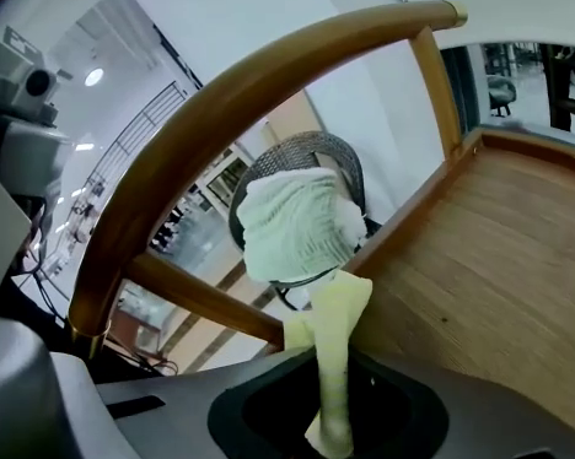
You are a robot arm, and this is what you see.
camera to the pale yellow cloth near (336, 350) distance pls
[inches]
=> It's roughly 3.2 inches from the lens.
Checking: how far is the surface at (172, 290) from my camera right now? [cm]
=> The camera is 9.4 centimeters from the surface at (172, 290).
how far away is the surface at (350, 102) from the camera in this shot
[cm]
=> Roughly 49.1 centimeters.
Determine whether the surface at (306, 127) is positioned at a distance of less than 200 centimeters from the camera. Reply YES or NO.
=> YES.
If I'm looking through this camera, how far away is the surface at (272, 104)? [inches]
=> Its depth is about 3.2 inches.
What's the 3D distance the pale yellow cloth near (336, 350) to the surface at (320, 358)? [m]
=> 0.010 meters or so.
